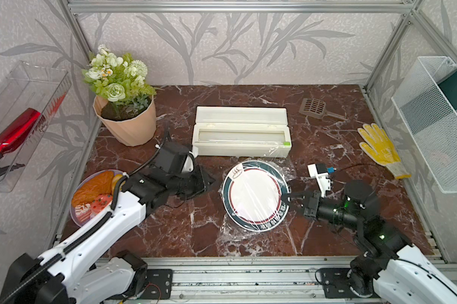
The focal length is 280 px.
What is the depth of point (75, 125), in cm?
105.4
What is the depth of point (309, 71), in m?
1.223
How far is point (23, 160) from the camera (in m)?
0.641
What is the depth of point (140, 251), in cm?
80.9
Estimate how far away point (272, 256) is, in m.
0.801
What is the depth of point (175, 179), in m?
0.661
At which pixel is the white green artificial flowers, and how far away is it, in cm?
(118, 81), 85.6 cm
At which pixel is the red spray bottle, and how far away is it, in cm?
(23, 126), 65.4 cm
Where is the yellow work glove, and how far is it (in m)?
(380, 148), 1.024 m
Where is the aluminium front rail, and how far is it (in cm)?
(225, 279), 76.3 cm
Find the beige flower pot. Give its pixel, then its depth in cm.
(139, 130), 93.2 cm
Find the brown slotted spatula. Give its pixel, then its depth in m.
(316, 108), 1.122 m
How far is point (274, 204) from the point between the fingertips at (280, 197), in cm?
2.5
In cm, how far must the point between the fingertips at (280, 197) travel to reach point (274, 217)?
5.6
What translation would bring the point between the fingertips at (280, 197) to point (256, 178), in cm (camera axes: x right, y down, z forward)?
-6.2, -4.6, 1.7
